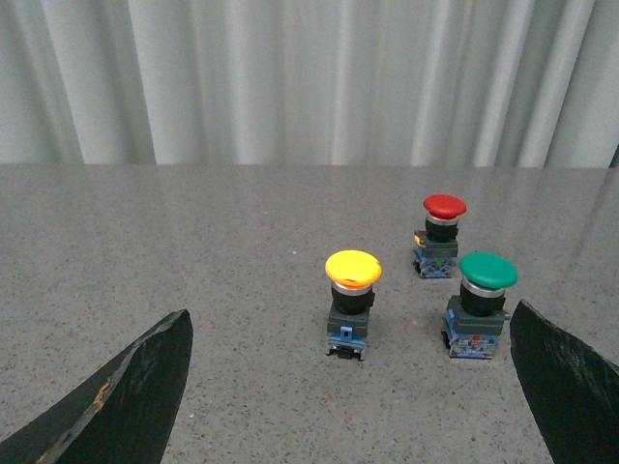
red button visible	yes
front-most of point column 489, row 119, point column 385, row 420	point column 385, row 420
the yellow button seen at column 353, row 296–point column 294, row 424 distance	89 millimetres
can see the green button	yes
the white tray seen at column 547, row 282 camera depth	not in this picture
